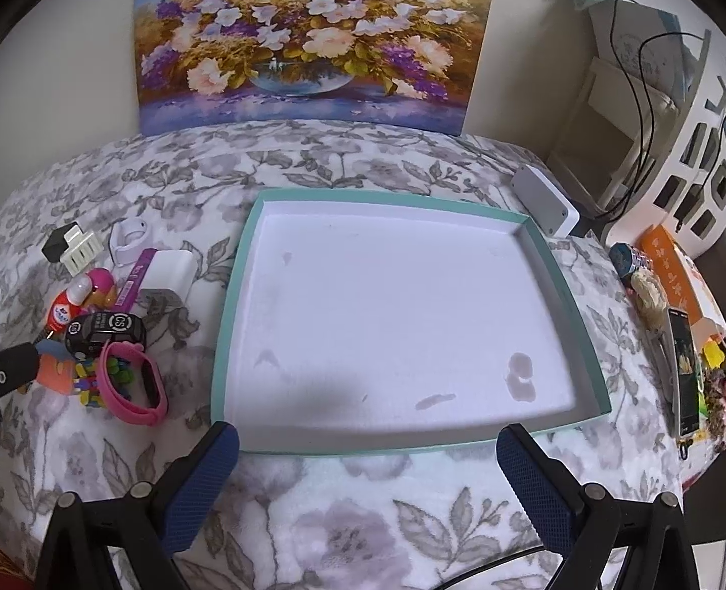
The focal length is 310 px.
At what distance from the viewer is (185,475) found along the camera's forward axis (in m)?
0.064

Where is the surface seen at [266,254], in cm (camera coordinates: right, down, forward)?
(-8.5, -3.7, 26.6)

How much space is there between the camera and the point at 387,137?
0.443 metres

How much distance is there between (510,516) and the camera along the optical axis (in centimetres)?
15.6

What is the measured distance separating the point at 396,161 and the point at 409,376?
302mm

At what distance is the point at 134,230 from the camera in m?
0.271

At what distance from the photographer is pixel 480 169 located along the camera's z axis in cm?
42.2

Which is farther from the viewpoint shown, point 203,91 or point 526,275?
point 203,91

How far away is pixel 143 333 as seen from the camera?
0.199 m

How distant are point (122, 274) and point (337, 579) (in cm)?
31.7

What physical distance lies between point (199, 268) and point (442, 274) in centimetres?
21.9

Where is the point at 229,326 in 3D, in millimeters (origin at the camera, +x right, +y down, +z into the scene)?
(-91, 20, 199)

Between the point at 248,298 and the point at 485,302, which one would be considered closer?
the point at 248,298

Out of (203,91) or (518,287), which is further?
(203,91)

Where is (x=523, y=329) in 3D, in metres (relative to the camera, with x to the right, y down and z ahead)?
(0.143, 0.027, 0.250)

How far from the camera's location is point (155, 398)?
17.0 cm

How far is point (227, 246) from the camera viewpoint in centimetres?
27.2

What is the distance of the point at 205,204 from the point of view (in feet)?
1.002

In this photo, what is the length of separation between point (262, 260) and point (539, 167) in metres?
0.530

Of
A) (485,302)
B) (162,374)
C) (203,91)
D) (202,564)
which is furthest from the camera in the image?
(203,91)

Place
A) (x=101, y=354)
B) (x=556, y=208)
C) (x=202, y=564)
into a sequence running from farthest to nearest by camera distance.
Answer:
(x=556, y=208) > (x=101, y=354) > (x=202, y=564)

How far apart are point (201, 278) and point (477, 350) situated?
239 millimetres

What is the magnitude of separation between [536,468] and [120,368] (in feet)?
0.838
